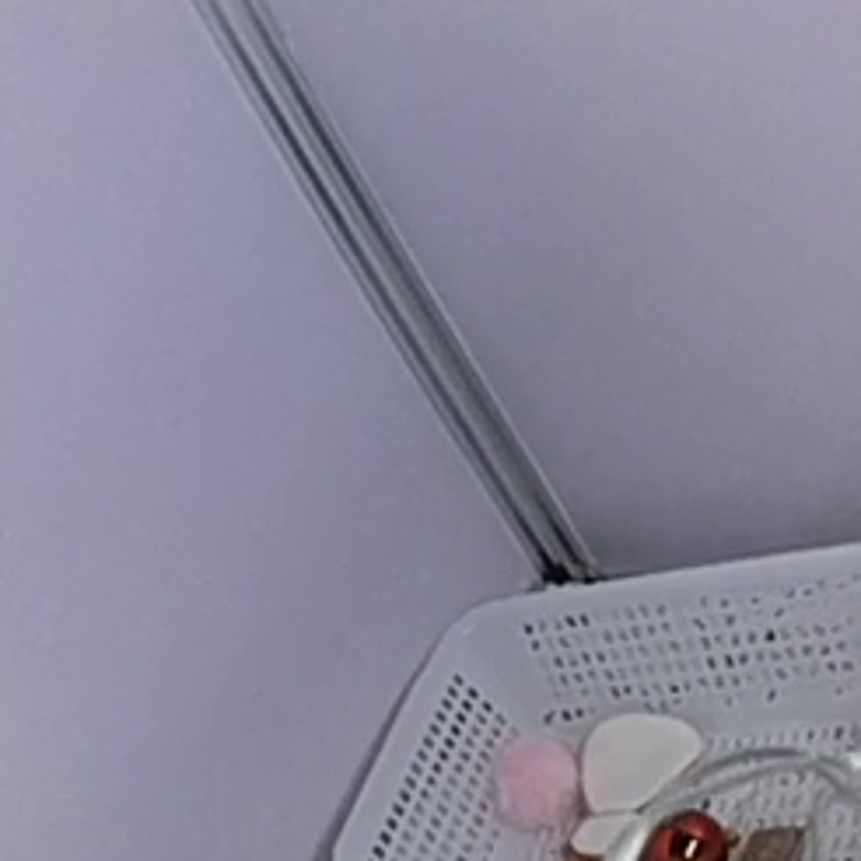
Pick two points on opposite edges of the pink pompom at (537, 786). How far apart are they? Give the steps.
Real span: about 5.9 cm
Edges: (537, 736), (537, 831)
Span in the image = 831 - 736 = 95 px
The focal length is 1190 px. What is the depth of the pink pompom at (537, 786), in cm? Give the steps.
Distance = focal length * real span / span in the image = 1190 * 5.9 / 95 = 73.9 cm
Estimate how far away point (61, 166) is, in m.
0.665
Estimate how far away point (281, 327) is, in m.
0.799
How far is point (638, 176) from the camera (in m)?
0.743
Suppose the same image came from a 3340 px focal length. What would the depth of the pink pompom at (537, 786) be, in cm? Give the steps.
Distance = focal length * real span / span in the image = 3340 * 5.9 / 95 = 207.4 cm
